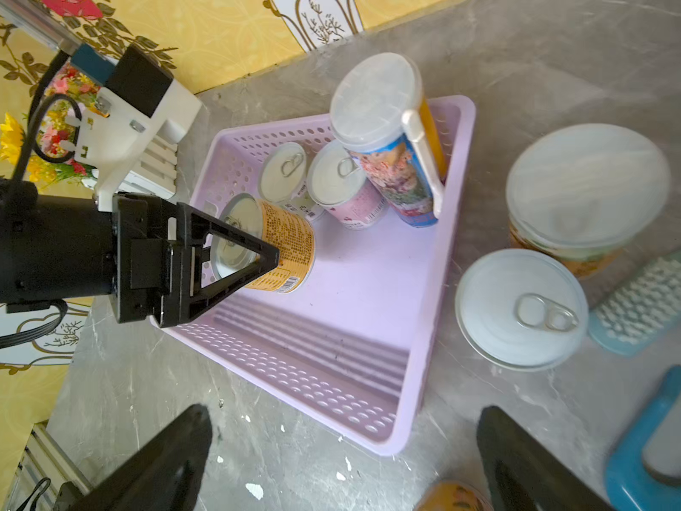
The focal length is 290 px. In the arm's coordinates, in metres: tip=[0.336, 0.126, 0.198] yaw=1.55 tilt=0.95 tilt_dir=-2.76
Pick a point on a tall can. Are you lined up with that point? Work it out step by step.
Tall can: pixel (398, 177)
Where the gripper would land if lowered vertically: (422, 400)
Error right in the picture ≈ 0.002 m
Error up in the picture ≈ 0.145 m
Picture right, in the arm's axes = (cos(yaw), sin(yaw)) = (cos(1.55), sin(1.55)) = (0.021, 1.000)
Picture up, in the arm's axes = (-sin(yaw), cos(yaw)) = (-1.000, 0.021)
Move = error right × picture right + error up × picture up = 0.002 × (0.021, 1.000) + 0.145 × (-1.000, 0.021) = (-0.145, 0.005) m
Target = tip + move = (0.336, 0.126) + (-0.145, 0.005) = (0.191, 0.131) m
Distance to move = √((-0.145)² + 0.005²) = 0.145 m
Lined up (within 0.02 m)? 0.145 ≥ 0.02, so no
